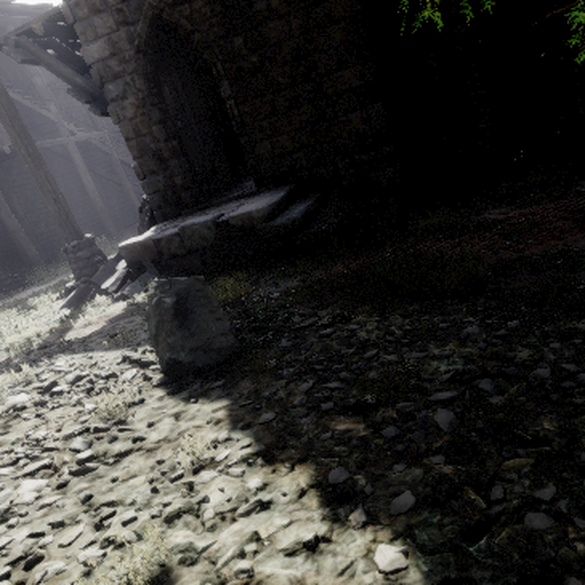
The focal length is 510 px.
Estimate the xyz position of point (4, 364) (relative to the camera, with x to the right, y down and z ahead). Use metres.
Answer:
(-4.07, 1.07, 7.79)

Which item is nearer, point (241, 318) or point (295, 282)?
point (241, 318)

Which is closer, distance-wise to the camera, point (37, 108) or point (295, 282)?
point (295, 282)

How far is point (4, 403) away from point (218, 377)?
8.69 feet

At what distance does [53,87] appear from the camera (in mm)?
27982

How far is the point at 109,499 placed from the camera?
3.41 meters

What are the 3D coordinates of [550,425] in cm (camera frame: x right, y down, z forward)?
(153, 79, 284)

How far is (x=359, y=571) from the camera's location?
88.6 inches

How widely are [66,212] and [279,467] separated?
1074 cm

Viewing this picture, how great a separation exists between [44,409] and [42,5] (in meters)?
24.9

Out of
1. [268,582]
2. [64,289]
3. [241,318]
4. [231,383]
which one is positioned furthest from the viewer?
[64,289]

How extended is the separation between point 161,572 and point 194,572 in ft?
0.64

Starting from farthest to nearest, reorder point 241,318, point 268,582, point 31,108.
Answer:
1. point 31,108
2. point 241,318
3. point 268,582

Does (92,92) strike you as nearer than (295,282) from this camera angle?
No

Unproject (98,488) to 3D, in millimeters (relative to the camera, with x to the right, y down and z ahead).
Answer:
(-1301, 1347, 3590)

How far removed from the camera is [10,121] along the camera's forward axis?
1159 centimetres

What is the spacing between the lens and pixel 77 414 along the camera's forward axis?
4.99 meters

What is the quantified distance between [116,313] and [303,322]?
15.3ft

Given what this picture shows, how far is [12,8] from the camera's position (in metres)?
23.9

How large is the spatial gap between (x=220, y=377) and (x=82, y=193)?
26018 millimetres

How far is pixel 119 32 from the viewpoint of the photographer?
11680 millimetres

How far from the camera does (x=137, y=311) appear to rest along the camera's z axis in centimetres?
888

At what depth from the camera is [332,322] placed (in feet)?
17.5
